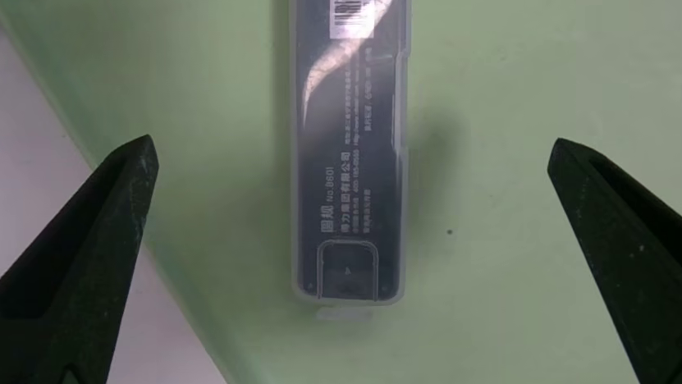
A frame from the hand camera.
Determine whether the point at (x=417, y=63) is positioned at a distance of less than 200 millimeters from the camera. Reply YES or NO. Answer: YES
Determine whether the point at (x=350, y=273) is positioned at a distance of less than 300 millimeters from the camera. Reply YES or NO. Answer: YES
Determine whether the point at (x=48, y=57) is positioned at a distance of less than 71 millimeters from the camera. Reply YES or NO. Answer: NO
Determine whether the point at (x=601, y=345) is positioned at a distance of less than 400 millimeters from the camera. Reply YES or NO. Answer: YES
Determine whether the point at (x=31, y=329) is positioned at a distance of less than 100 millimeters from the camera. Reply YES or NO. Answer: YES
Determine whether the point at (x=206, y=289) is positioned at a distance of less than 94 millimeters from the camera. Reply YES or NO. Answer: NO
